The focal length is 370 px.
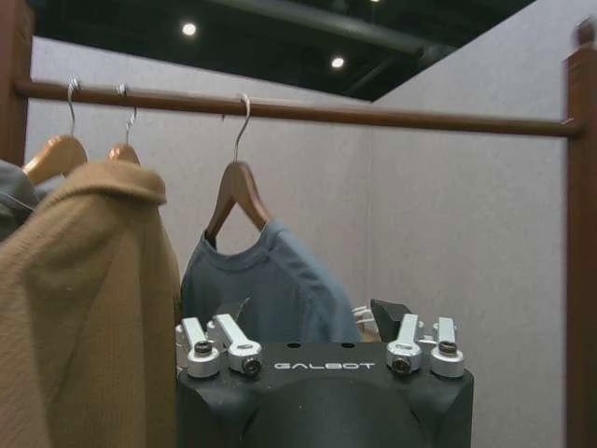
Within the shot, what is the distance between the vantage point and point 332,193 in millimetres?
1375

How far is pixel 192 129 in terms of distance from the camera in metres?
1.181

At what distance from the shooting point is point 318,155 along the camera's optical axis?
1.355m

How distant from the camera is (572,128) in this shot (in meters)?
0.440

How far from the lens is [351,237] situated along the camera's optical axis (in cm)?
139.5

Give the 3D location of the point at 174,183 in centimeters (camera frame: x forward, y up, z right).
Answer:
(121.8, 14.2, -39.9)

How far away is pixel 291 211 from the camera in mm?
1312

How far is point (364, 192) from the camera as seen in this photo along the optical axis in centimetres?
143.0

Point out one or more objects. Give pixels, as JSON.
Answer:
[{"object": "garment", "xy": [270, 280]}, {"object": "wooden hanger", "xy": [239, 191]}]

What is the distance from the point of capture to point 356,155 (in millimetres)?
1419
